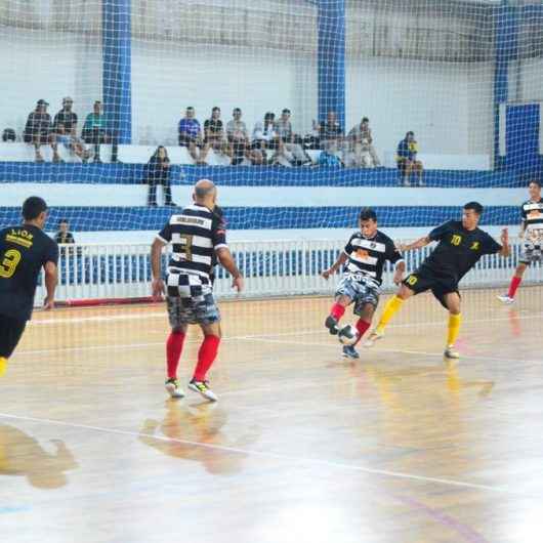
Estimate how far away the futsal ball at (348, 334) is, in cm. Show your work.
Opposite edges: (347, 324), (347, 345)
Physical span: about 22.7 cm
Span in the image = 345 - 324 = 21 px
Focal length: about 1280 px
Depth = focal length * physical span / span in the image = 1280 * 22.7 / 21 = 1383.6 cm
